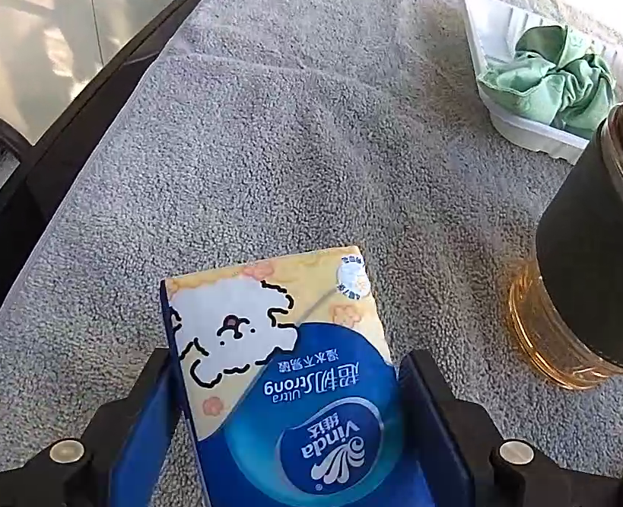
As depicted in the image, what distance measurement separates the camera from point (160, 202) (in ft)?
0.713

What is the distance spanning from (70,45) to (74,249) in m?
0.830

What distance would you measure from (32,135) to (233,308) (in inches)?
48.27

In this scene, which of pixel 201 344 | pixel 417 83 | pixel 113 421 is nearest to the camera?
pixel 113 421

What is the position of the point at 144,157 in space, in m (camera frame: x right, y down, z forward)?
(-0.088, -0.050, 0.233)

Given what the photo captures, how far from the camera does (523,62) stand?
0.255m

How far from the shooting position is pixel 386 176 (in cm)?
24.6

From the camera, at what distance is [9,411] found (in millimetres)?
149

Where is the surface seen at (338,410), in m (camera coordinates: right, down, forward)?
(0.006, 0.036, 0.103)

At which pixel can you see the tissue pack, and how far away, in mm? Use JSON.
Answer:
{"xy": [294, 403], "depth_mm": 103}

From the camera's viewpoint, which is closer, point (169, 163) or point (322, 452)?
point (322, 452)

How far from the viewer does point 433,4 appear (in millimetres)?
394

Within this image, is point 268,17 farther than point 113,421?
Yes

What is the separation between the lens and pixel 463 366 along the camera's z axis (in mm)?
180

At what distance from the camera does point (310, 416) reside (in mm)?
102

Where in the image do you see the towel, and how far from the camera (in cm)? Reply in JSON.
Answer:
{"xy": [294, 150], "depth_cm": 24.9}

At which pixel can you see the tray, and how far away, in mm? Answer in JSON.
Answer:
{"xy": [491, 22], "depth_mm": 365}

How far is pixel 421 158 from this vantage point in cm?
25.2

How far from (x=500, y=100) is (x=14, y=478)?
268 mm

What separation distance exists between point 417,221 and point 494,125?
11.4 cm
